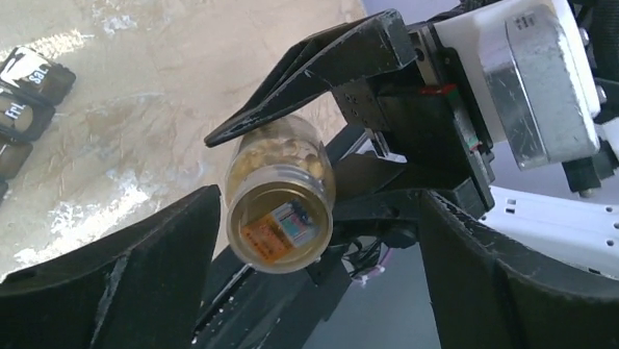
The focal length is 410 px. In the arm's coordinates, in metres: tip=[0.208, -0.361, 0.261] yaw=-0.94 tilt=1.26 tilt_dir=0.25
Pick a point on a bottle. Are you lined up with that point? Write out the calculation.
Bottle: pixel (281, 179)
Where the gripper would land, going straight down: (307, 195)
Gap right in the picture: about -0.009 m
Gap up in the picture: about 0.006 m
Picture right, in the arm's axes = (cos(yaw), sin(yaw)) = (cos(-0.94), sin(-0.94)) = (0.590, -0.808)
Picture up, in the arm's axes = (-sin(yaw), cos(yaw)) = (0.808, 0.590)
Move = gap right * picture right + gap up * picture up = -0.009 * (0.590, -0.808) + 0.006 * (0.808, 0.590) = (0.000, 0.011) m
New position = tip + move = (0.208, -0.361) + (0.000, 0.011) = (0.208, -0.350) m
Length of the move = sqrt(0.000^2 + 0.011^2) = 0.011 m
Lined up (within 0.02 m)? 0.011 < 0.02, so yes
